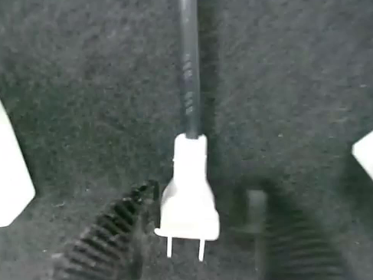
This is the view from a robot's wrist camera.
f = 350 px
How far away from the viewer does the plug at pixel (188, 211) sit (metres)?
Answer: 0.117 metres, roughly.
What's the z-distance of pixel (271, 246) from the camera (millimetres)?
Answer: Its depth is about 93 millimetres.
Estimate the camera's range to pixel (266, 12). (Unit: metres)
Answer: Somewhere near 0.102 metres.
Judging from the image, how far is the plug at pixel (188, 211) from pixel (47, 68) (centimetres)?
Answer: The distance is about 6.5 centimetres.
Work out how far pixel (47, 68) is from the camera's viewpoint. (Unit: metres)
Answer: Pixel (47, 68) sits about 0.112 metres away.
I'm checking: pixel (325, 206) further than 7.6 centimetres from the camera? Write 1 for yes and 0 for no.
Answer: 1
